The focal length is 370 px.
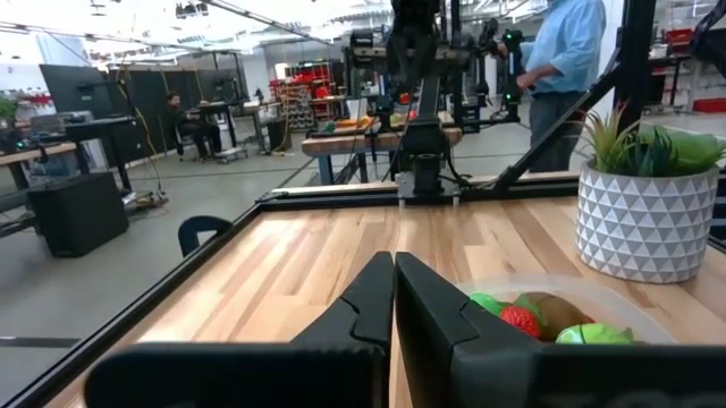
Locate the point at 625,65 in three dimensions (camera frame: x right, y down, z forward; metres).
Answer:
(0.435, -0.239, 0.609)

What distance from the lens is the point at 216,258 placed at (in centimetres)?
58.4

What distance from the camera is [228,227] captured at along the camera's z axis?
65.6 centimetres

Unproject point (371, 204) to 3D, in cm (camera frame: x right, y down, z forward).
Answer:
(1.2, -0.6, 76.3)

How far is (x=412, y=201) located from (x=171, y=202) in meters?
3.910

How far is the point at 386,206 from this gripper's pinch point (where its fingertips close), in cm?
63.8

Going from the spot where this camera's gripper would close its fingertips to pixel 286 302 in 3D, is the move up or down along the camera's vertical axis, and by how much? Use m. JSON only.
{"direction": "down", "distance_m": 0.096}

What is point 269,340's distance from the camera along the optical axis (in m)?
0.380

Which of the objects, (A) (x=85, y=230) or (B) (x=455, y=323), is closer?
(B) (x=455, y=323)

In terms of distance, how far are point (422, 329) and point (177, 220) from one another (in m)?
3.857

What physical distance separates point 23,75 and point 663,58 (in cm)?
737.3

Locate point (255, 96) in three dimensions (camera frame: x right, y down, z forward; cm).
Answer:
(-151.6, -152.6, 505.1)

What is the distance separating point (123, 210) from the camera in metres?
3.246

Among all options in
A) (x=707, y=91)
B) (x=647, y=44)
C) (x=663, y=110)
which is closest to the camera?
(x=647, y=44)

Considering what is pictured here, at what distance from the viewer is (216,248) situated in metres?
0.612

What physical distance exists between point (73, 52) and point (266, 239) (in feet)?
16.783

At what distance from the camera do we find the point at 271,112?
5.132m

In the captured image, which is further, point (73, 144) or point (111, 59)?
point (111, 59)

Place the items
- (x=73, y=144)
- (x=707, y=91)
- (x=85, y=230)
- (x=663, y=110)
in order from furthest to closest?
(x=663, y=110)
(x=707, y=91)
(x=73, y=144)
(x=85, y=230)

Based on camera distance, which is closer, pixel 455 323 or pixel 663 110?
pixel 455 323

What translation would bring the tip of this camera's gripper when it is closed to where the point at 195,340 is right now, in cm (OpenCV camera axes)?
(-19.3, 12.4, 28.3)

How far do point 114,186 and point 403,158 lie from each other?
10.891 ft

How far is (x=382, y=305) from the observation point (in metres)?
0.072

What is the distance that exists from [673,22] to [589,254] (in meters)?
5.942

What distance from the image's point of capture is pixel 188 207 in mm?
3718

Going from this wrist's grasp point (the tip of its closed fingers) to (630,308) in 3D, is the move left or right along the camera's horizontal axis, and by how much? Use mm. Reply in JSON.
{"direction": "right", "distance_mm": 260}

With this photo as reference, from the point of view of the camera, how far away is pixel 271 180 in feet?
14.010
